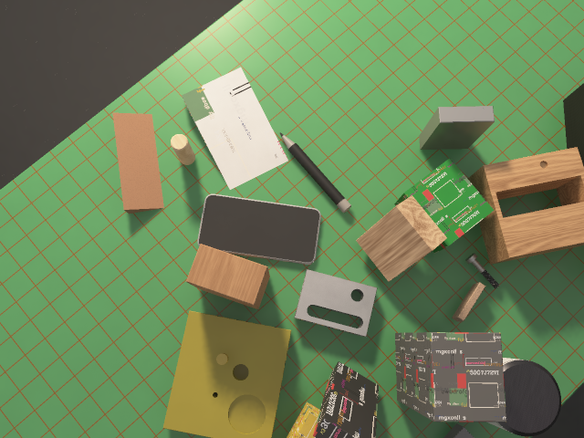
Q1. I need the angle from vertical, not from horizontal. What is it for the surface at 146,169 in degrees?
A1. about 63 degrees

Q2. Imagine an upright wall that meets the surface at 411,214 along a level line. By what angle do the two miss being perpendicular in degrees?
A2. about 37 degrees

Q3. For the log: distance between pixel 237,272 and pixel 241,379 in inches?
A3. about 5.7 inches

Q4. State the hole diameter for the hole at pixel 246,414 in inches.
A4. about 1.7 inches

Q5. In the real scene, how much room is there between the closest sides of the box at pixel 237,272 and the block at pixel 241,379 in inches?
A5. about 0.7 inches

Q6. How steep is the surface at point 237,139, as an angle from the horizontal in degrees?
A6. about 12 degrees

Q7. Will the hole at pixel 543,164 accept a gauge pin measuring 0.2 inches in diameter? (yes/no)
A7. yes

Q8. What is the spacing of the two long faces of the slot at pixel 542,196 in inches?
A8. about 1.2 inches

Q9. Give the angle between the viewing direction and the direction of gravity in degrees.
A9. about 12 degrees

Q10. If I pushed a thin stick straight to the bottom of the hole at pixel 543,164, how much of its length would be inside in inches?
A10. about 0.2 inches

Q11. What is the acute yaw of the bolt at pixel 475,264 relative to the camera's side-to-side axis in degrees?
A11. about 50 degrees

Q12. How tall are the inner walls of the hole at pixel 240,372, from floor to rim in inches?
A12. about 0.7 inches

